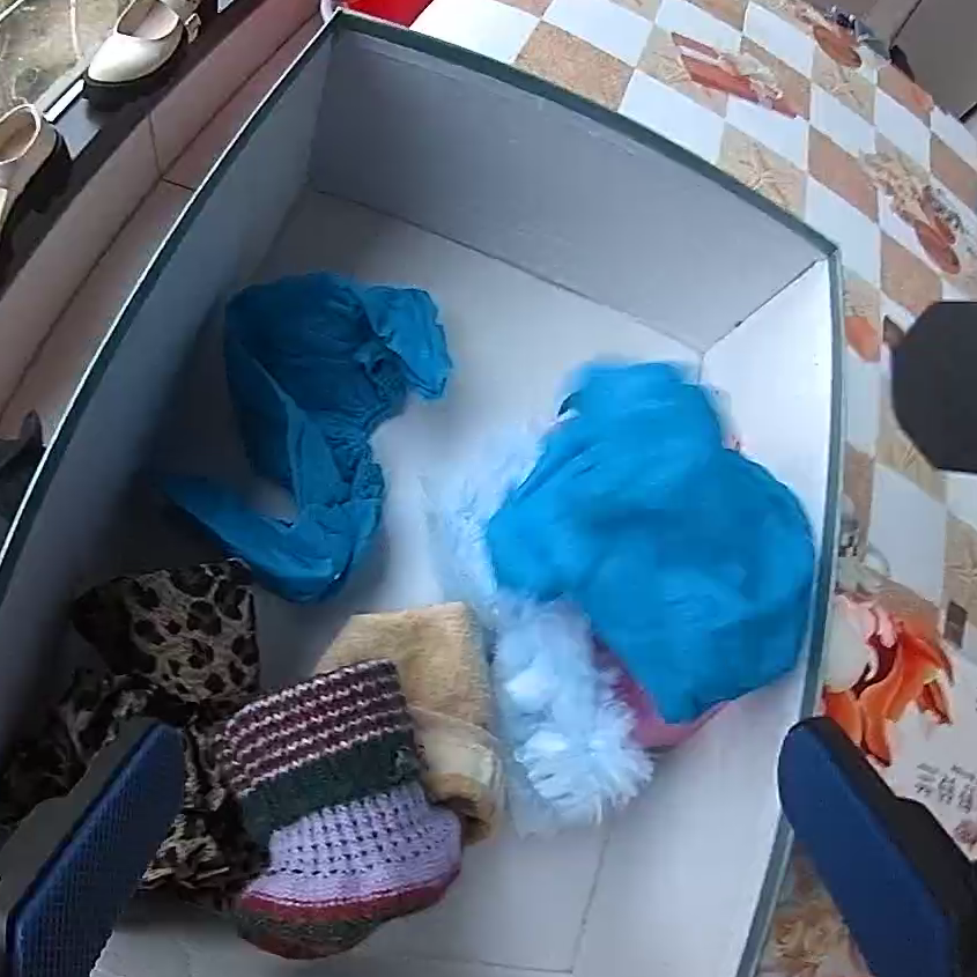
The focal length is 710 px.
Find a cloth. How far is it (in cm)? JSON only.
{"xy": [681, 548], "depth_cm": 17.6}
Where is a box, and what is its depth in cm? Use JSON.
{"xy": [591, 955], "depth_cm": 22.4}
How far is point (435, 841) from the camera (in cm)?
16.5
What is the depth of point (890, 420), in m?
0.35
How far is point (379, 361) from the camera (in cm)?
24.5
